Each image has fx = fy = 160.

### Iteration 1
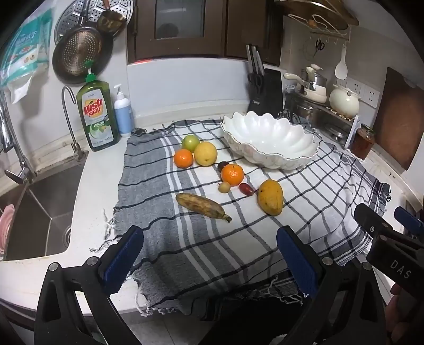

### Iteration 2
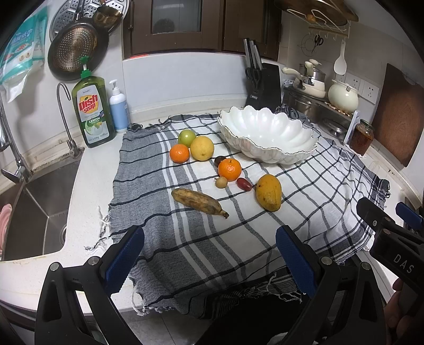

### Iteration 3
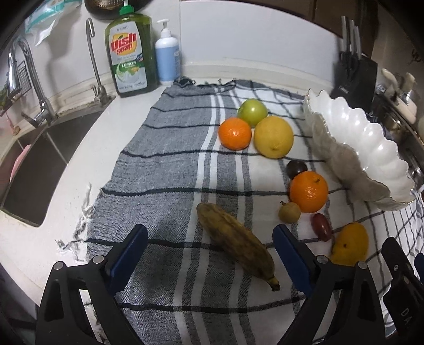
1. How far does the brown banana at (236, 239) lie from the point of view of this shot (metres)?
0.122
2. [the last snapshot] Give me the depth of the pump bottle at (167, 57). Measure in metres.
0.301
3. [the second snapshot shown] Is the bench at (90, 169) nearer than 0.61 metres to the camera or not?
Yes
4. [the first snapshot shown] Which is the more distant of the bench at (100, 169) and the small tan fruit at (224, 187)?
bench
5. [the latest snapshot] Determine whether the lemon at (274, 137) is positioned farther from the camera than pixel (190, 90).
No
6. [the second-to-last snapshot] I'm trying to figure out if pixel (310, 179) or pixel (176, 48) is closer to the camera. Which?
pixel (310, 179)
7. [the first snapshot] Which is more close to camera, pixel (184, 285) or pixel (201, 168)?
pixel (184, 285)
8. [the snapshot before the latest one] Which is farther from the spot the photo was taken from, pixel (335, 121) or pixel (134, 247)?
pixel (335, 121)
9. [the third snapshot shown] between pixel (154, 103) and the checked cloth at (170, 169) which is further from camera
pixel (154, 103)
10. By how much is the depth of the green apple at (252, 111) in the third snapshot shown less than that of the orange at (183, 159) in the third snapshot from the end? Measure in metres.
0.139
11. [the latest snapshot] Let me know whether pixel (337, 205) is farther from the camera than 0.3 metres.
No
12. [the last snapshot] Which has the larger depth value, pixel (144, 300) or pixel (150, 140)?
pixel (150, 140)
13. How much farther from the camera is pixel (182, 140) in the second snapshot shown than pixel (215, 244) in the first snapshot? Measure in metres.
0.152
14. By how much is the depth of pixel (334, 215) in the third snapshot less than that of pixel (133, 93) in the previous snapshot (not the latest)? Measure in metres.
0.320
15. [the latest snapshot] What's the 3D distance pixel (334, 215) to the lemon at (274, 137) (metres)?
0.127
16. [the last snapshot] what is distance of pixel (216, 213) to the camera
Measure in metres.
0.139
